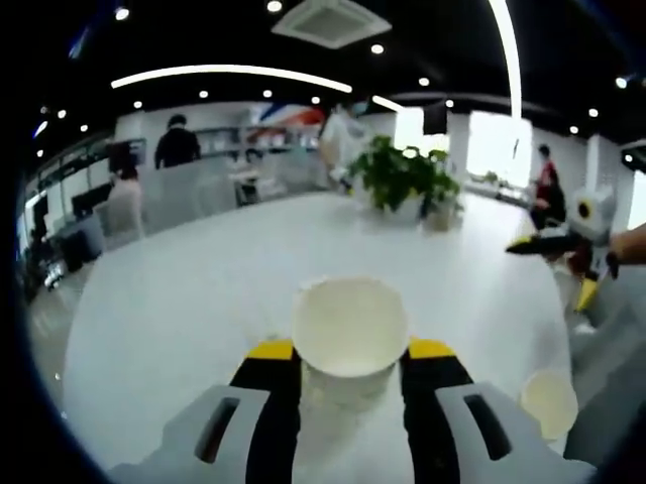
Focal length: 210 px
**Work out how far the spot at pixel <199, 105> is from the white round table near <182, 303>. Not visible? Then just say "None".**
5.08 meters

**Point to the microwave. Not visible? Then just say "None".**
None

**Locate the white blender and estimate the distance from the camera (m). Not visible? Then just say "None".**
None

